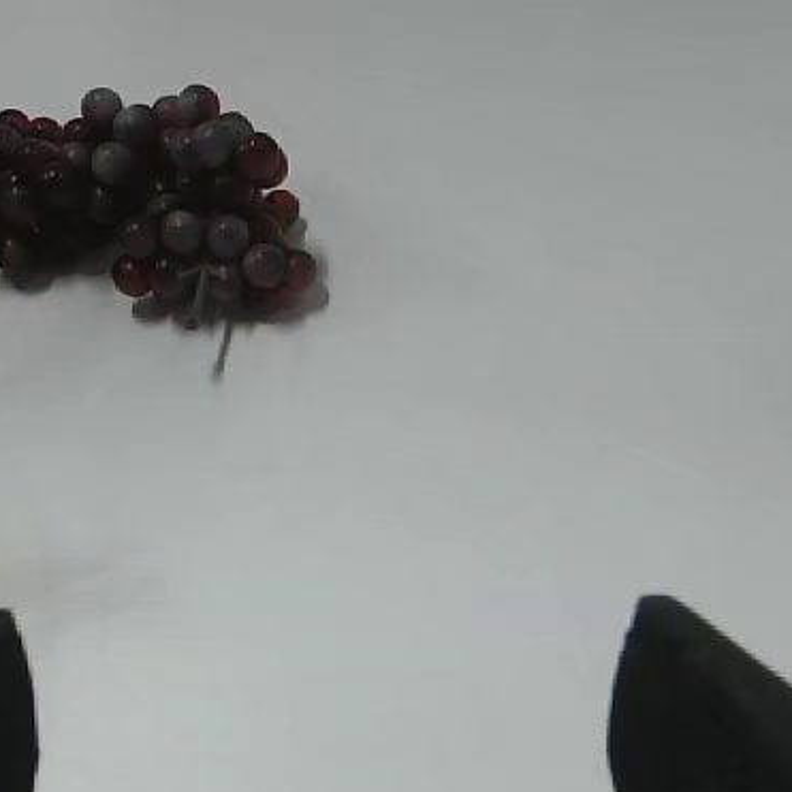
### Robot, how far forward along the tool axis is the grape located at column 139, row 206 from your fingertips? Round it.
14 in.

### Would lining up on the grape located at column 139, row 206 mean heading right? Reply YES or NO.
NO.

